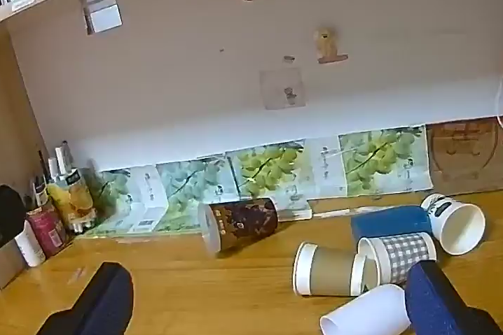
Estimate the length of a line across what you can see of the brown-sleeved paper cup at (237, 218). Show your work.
Actual size ≈ 7.1 cm
Edges: (236, 202), (240, 247)
Size in pixels = √((240 - 236)² + (247 - 202)²) = 45 px
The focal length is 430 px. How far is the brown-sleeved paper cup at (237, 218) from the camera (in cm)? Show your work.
Distance = focal length · actual size / size in pixels = 430 · 7.1 / 45 = 67.8 cm
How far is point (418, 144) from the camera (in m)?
0.732
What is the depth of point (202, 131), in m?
0.794
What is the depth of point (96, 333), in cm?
8.9
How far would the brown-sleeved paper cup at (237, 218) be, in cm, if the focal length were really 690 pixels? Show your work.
Distance = focal length · actual size / size in pixels = 690 · 7.1 / 45 = 108.9 cm
